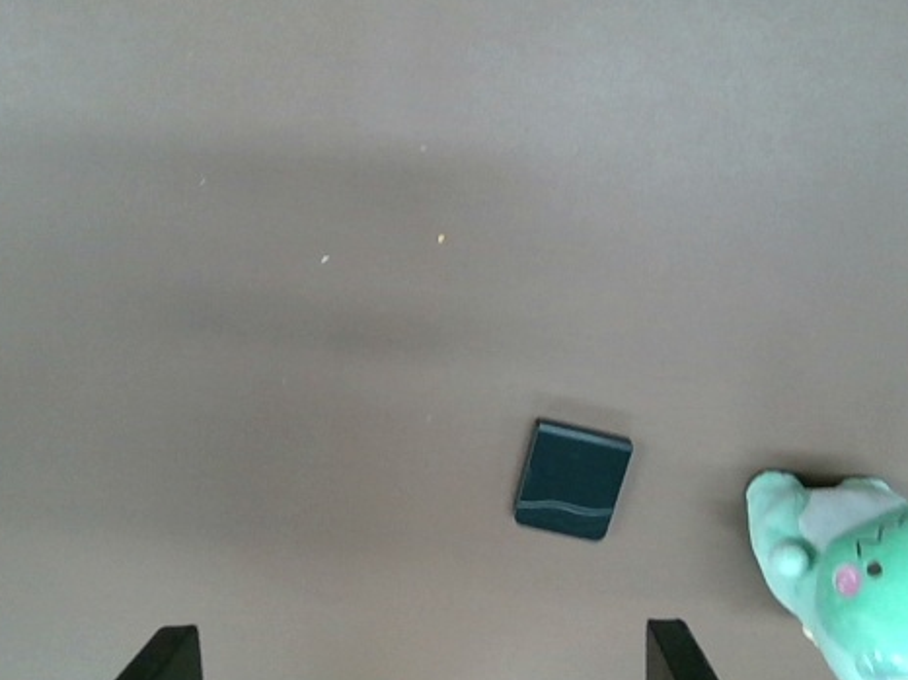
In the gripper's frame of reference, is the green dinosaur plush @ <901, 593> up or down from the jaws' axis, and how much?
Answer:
Down by 91 millimeters
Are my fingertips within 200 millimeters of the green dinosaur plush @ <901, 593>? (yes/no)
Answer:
No
